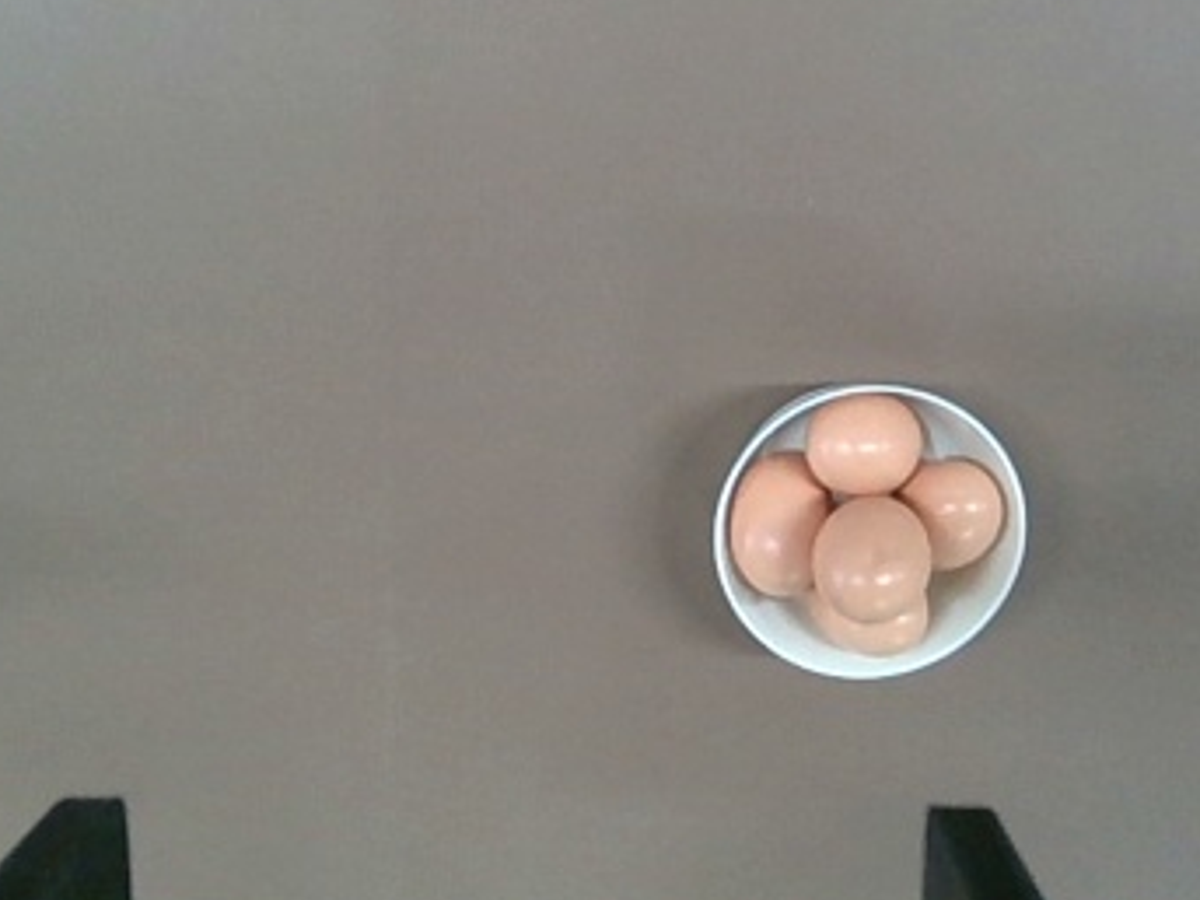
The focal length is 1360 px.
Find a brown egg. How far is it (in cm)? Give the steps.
Location: (956, 495)
Edges: (936, 462), (982, 556)
Apparent span = √((982 − 936)² + (556 − 462)²) = 105 px
Real span ≈ 3.9 cm
Distance from the camera = focal length × real span ÷ apparent span = 1360 × 3.9 ÷ 105 = 50.5 cm
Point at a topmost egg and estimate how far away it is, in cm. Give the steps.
Location: (865, 439)
Edges: (806, 444), (921, 444)
Apparent span = 921 − 806 = 115 px
Real span ≈ 4.3 cm
Distance from the camera = focal length × real span ÷ apparent span = 1360 × 4.3 ÷ 115 = 50.9 cm
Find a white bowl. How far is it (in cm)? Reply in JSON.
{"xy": [963, 597], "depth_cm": 52.6}
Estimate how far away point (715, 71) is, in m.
0.517
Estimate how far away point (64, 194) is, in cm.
52.6
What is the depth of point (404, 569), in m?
0.562
